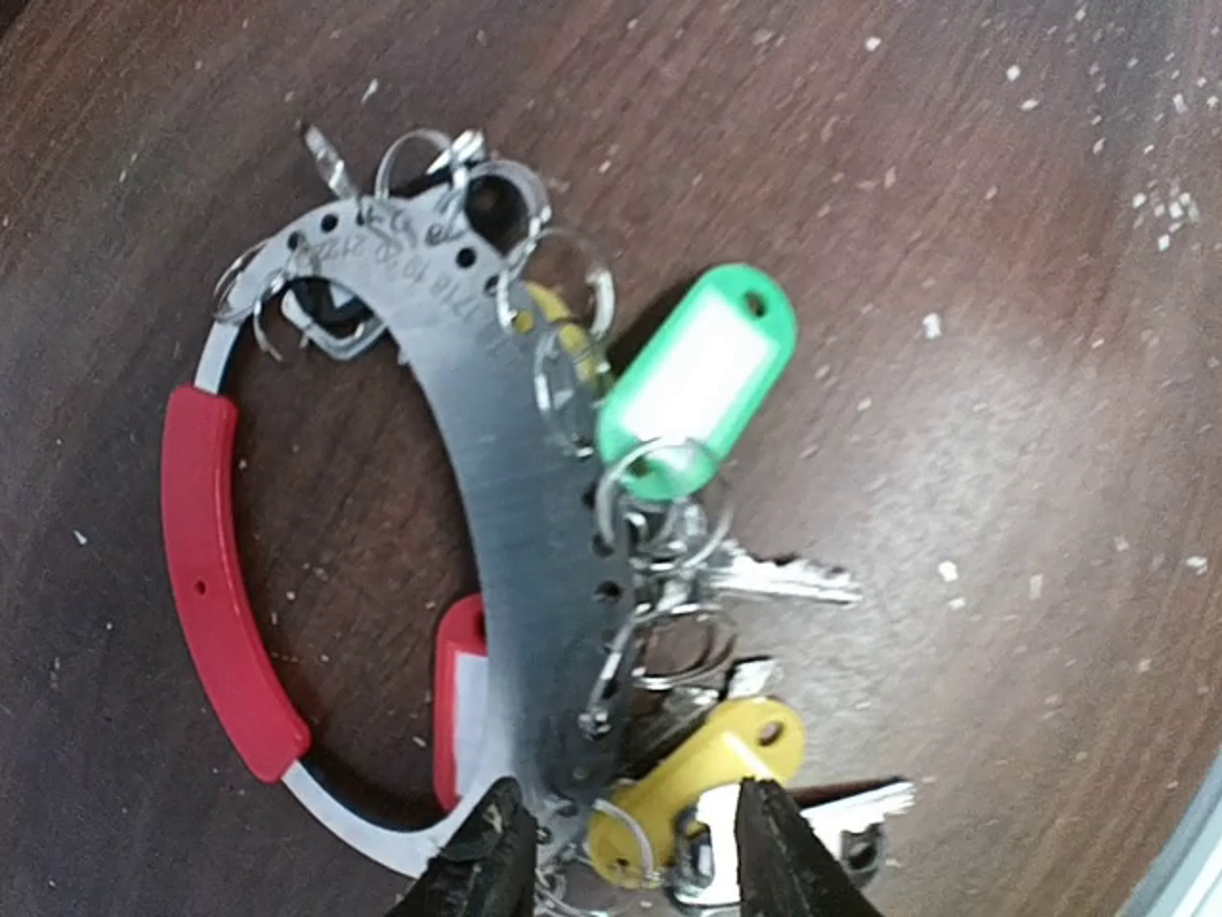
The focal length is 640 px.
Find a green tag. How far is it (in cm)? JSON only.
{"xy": [697, 383], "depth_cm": 10.9}
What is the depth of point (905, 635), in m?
0.118
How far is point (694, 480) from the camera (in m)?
0.109
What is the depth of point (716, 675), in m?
0.116
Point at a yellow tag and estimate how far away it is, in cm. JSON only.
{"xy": [753, 736], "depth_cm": 11.3}
